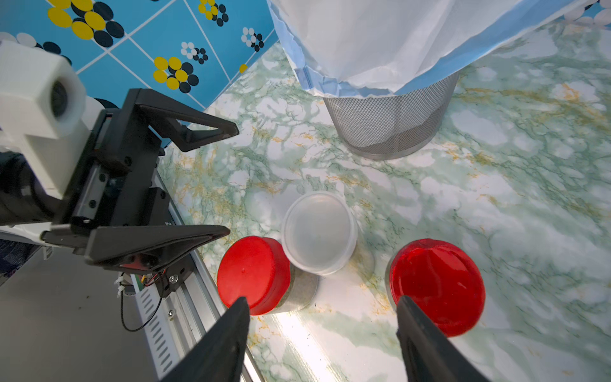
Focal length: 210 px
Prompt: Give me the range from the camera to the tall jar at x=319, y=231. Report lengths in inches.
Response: approximately 6.0 inches

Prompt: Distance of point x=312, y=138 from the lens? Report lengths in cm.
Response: approximately 41.6 centimeters

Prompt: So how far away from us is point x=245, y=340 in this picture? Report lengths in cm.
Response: approximately 9.4 centimeters

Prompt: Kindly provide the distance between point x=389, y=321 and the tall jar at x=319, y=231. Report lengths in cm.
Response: approximately 19.2 centimeters

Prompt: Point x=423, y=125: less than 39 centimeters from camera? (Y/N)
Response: Y

